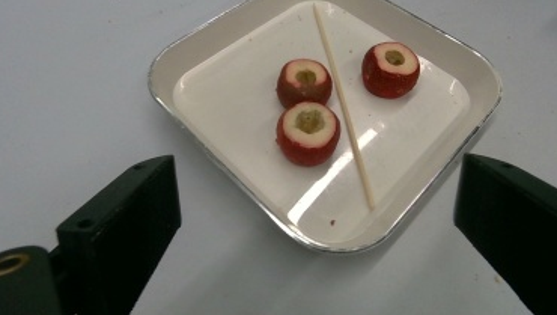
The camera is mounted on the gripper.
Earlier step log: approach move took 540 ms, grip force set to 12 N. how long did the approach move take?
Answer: The approach move took 540 ms.
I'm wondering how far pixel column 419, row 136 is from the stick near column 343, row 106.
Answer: 0.043 m
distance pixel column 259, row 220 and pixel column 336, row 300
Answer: 0.047 m
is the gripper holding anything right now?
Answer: No, it's empty.
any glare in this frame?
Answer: Yes, there are bright reflections on the tray's surface.
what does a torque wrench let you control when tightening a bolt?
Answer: The torque applied
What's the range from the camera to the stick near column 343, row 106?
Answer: 0.181 m
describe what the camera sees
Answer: A white tray with a metallic-looking rim holds three red, fruit-like pieces with hollowed tops and a thin wooden stick, with dark gripper fingers on either side.
